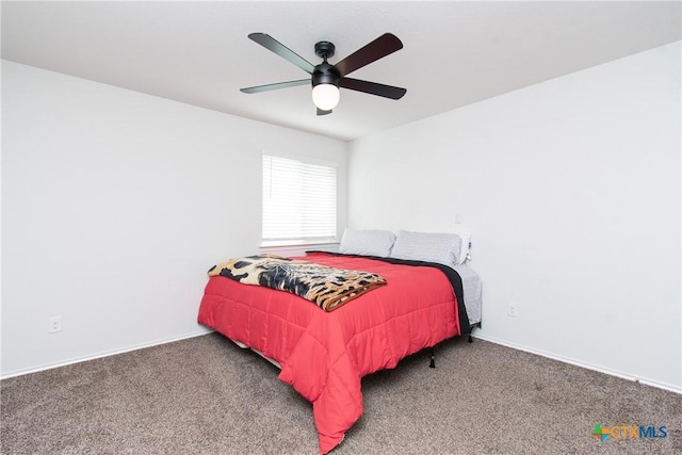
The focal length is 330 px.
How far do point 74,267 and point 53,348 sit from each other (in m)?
0.62

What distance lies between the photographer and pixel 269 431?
5.67 ft

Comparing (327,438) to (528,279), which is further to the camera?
(528,279)

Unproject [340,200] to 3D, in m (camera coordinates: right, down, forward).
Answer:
(-0.01, -0.37, 4.52)

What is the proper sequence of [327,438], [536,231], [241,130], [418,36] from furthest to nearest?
1. [241,130]
2. [536,231]
3. [418,36]
4. [327,438]

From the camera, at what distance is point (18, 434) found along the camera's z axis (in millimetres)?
1688

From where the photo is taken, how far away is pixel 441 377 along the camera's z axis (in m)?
2.31

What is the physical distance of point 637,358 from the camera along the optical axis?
7.41ft

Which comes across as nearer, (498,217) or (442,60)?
(442,60)

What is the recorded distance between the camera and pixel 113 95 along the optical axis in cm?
274

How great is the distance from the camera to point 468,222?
10.5ft

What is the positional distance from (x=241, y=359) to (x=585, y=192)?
2.99m

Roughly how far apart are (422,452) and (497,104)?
283 cm

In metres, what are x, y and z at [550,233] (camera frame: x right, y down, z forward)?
(1.71, 0.05, 2.66)

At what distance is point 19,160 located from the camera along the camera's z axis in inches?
93.0

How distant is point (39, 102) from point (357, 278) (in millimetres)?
2702

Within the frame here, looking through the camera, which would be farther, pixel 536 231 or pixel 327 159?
pixel 327 159

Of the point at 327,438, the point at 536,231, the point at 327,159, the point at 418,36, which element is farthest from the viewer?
the point at 327,159

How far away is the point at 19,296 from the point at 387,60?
3156 mm

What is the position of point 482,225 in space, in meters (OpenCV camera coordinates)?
(1.35, -0.02, 3.10)

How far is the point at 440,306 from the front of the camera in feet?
8.33

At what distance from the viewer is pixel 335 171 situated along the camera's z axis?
445 centimetres

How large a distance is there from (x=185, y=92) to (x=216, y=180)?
86 cm
